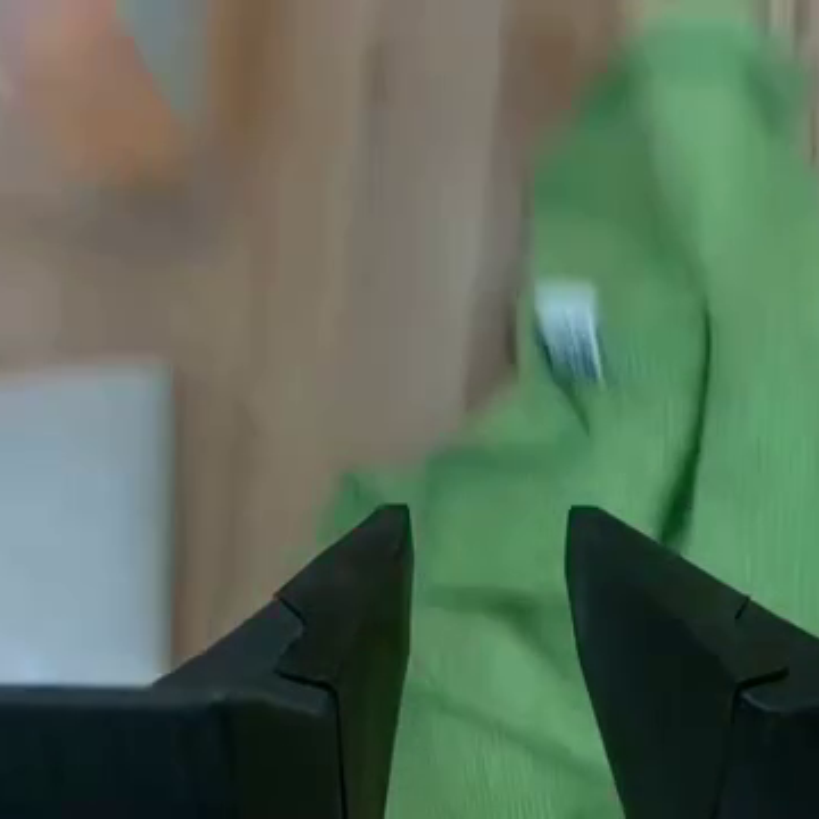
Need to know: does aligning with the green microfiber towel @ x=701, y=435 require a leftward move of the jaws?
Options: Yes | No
No
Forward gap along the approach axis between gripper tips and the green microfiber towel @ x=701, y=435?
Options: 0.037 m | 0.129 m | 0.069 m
0.069 m
